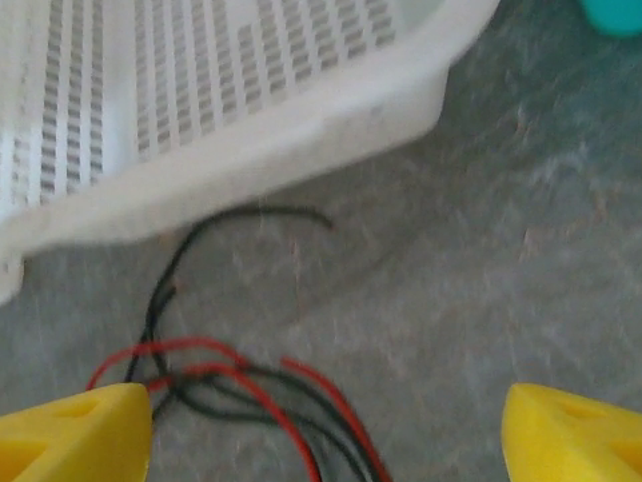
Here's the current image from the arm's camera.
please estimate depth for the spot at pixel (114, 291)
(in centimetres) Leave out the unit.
30.5
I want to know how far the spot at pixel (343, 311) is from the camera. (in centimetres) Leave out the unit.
24.2
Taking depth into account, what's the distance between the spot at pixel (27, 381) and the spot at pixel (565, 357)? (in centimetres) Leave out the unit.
29.5
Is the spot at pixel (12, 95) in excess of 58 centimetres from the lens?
No.
